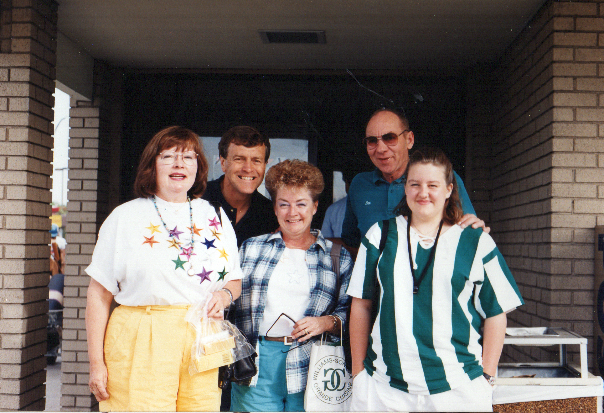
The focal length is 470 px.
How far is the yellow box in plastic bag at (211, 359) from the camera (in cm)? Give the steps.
Edges: (195, 365), (232, 355)
Real size: about 19.5 cm
Apparent size = sqrt((232 - 195)^2 + (365 - 355)^2) = 38 px
Depth = focal length * real size / apparent size = 470 * 19.5 / 38 = 241.2 cm
